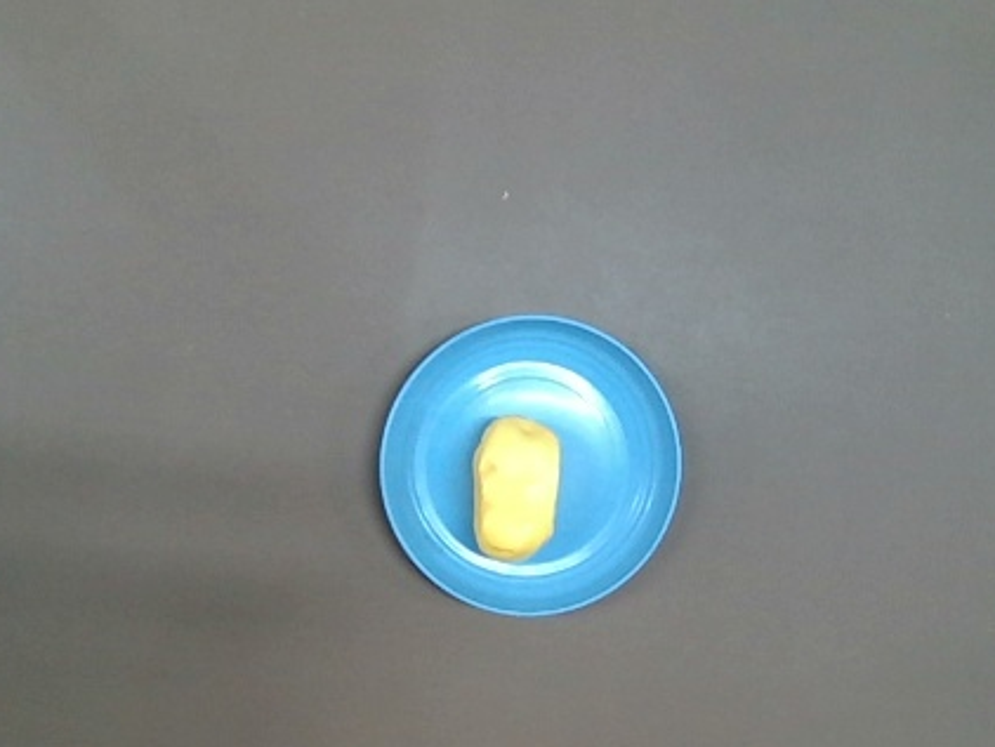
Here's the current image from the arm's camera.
**100 millimeters of clearance, enough for the plate? Answer in JSON.**
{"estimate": false}

